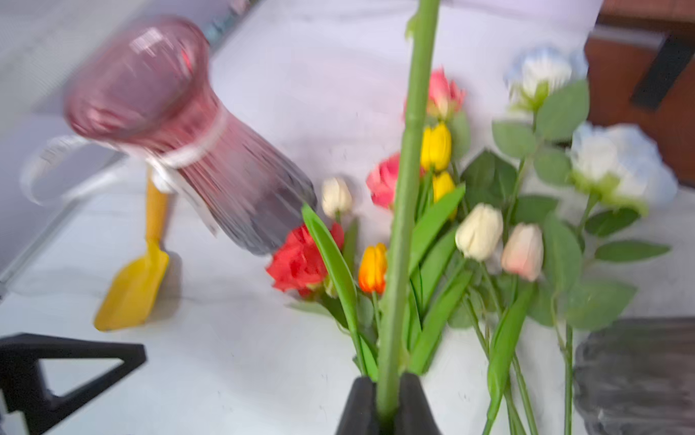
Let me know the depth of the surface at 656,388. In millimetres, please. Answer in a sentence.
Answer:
In camera coordinates, the surface at 656,388 has a depth of 176mm.
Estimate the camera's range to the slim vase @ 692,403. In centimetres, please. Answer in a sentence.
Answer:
The z-distance from the camera to the slim vase @ 692,403 is 15.7cm.
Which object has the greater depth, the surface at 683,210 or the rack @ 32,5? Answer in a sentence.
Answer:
Of the surface at 683,210 and the rack @ 32,5, the one with the larger depth is the rack @ 32,5.
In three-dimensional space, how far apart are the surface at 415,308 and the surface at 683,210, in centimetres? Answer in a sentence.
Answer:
The estimated distance from the surface at 683,210 to the surface at 415,308 is 27.1cm.
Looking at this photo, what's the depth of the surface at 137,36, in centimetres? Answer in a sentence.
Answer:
From the lens, the surface at 137,36 is about 25.9cm away.
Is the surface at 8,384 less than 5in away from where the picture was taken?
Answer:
No.
